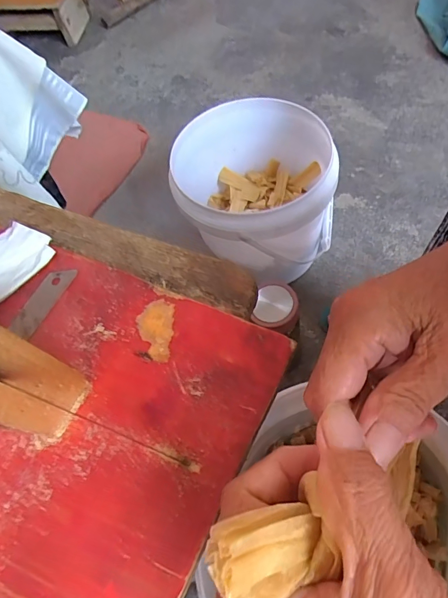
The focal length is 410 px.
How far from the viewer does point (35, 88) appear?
51.8cm

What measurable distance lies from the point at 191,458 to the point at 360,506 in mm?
103

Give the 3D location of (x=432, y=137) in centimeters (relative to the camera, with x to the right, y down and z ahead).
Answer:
(46.8, -36.3, 86.3)

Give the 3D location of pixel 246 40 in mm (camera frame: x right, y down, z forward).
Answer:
(66, -701, 1105)

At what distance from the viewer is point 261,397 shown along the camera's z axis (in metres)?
0.212

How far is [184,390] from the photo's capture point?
8.68 inches

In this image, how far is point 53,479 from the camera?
0.213 m

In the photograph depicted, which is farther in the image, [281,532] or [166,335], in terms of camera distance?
[166,335]

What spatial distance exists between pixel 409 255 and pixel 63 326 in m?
0.653

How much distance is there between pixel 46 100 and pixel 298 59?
77.9 centimetres

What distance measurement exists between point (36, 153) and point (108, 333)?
1.429ft

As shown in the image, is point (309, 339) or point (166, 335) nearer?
point (166, 335)

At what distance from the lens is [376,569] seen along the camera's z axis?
11.0 cm

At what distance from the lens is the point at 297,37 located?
1.113m

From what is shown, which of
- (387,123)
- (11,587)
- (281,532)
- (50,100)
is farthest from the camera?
(387,123)

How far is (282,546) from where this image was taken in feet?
0.406

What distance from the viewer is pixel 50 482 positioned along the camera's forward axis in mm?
213

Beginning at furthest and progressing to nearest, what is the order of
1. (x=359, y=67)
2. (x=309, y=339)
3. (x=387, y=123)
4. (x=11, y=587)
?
(x=359, y=67) → (x=387, y=123) → (x=309, y=339) → (x=11, y=587)

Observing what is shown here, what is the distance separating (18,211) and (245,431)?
0.234 m

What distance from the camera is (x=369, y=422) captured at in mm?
157

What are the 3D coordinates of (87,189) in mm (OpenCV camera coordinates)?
(-301, -246, 966)

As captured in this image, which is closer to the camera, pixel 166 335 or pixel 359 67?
pixel 166 335

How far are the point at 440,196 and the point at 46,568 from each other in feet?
2.787
